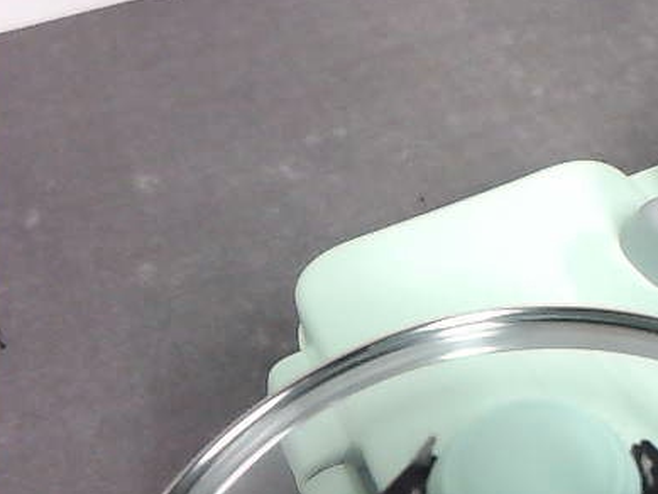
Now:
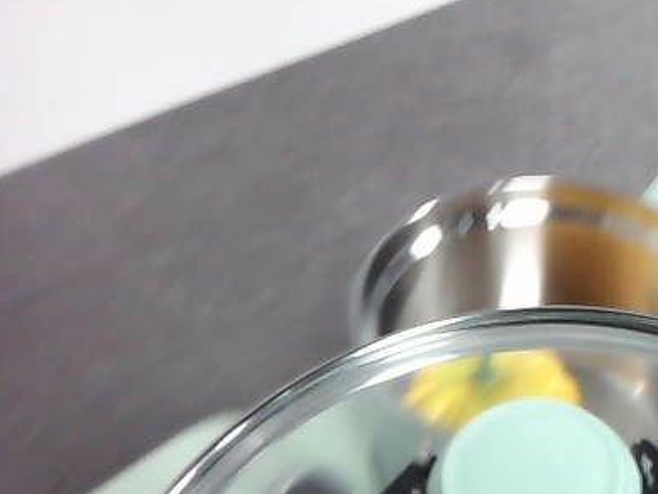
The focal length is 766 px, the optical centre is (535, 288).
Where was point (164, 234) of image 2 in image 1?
[509, 17]
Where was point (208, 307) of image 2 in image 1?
[543, 87]
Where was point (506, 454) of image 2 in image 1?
moved
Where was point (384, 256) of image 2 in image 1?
out of view
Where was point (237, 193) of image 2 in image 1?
out of view
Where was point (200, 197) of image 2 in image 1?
out of view
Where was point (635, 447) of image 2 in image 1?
on the gripper
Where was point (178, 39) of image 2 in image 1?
out of view
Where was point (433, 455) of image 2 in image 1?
on the gripper
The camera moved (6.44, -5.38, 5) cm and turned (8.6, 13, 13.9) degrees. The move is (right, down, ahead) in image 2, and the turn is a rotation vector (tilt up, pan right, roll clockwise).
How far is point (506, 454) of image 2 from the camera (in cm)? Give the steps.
In image 1: it moved, so can't triangulate
Estimated depth ≈ 11.0 cm
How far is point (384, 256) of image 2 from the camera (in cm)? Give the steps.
In image 1: out of view, so can't triangulate
Estimated depth ≈ 32.2 cm
